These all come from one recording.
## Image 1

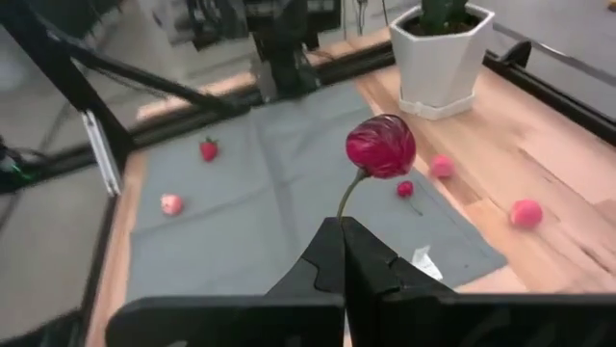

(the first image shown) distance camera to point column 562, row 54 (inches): 79
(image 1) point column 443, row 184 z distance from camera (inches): 17
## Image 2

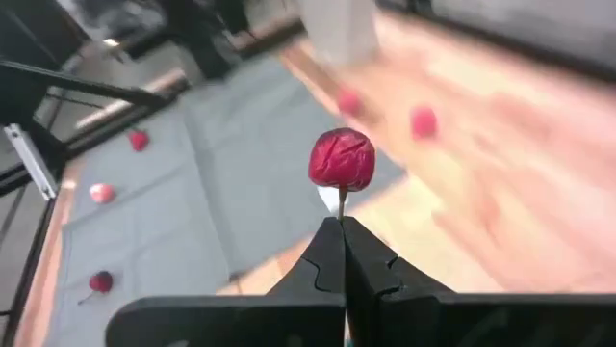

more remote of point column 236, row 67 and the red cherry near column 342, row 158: point column 236, row 67
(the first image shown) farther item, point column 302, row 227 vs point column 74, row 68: point column 74, row 68
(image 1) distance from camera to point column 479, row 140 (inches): 19
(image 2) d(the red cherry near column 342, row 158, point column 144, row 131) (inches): 24
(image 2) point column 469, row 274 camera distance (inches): 10
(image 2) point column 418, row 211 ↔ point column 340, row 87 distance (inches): 10
